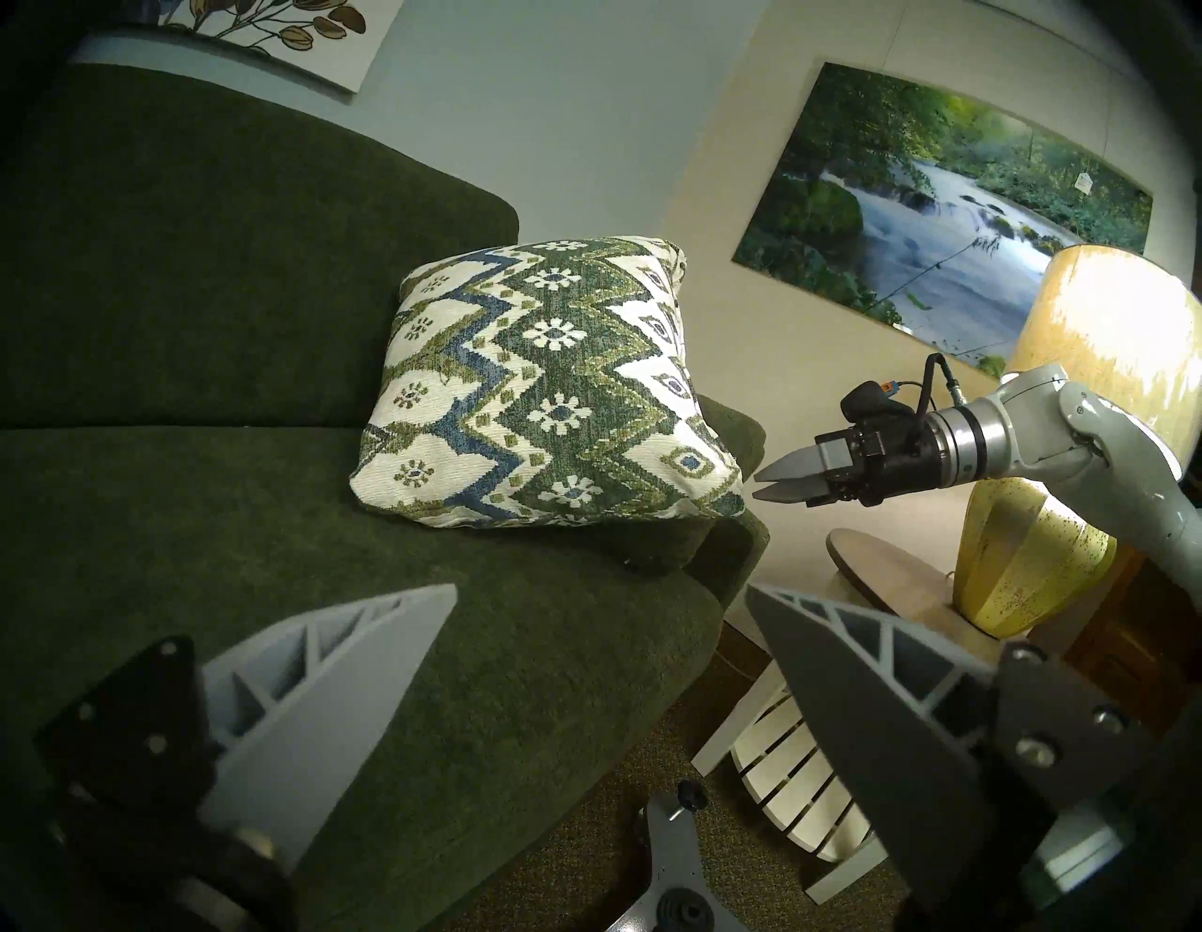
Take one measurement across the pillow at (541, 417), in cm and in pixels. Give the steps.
Actual size ≈ 31.8 cm
Edges: (532, 244), (548, 524)
Size in the image = sqrt((548 - 532)^2 + (524 - 244)^2) = 280 px
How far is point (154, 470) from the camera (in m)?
0.38
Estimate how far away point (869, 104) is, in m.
1.24
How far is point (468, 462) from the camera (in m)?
0.45
